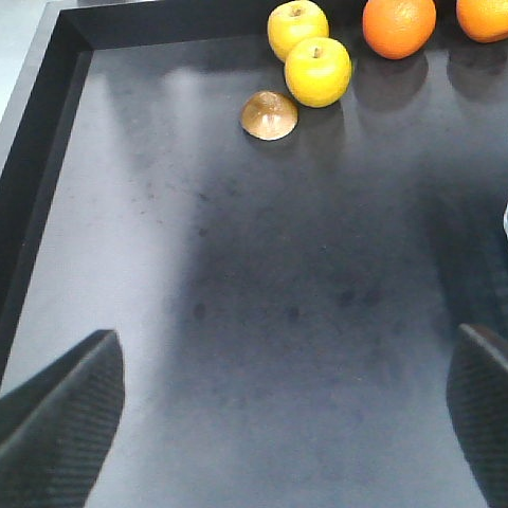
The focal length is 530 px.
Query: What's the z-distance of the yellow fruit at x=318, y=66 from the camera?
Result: Around 60.7 cm.
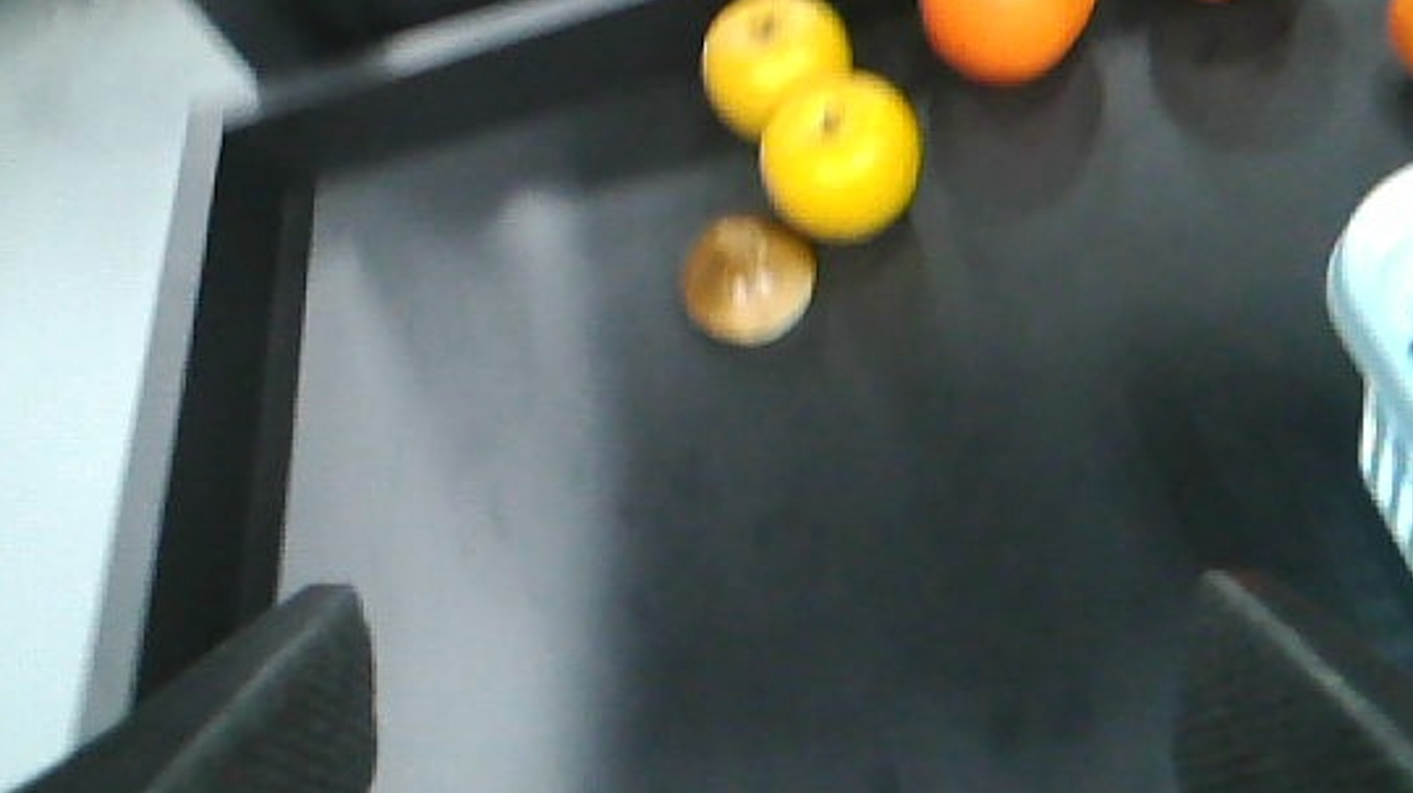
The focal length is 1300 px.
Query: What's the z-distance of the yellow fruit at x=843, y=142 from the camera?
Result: Around 62.3 cm.
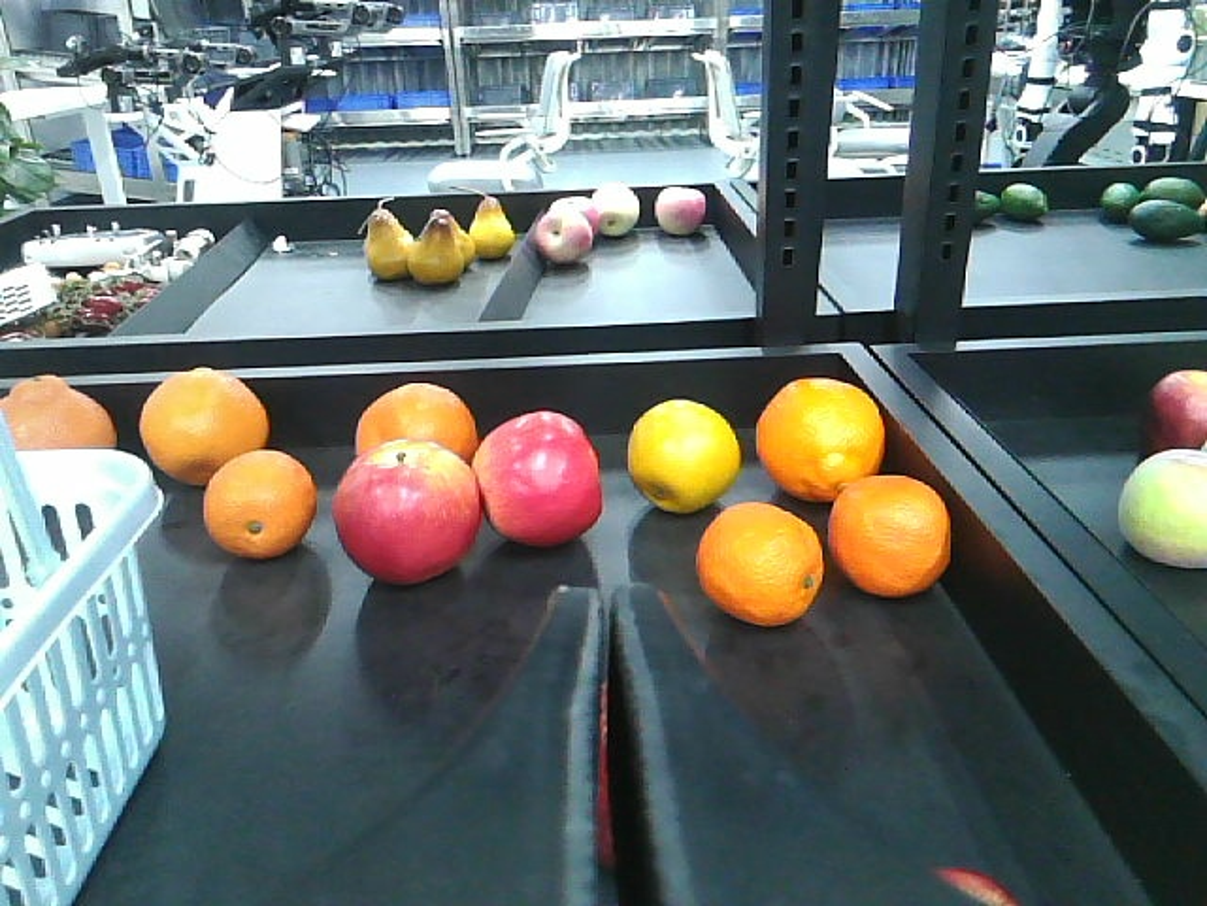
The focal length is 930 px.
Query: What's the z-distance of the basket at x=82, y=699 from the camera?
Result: Around 40.1 cm.
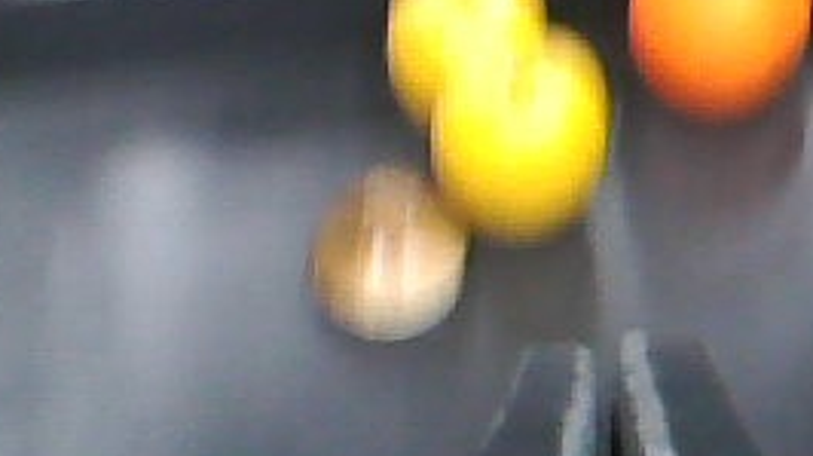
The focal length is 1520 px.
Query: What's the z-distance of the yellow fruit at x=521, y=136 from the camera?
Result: Around 66.1 cm.
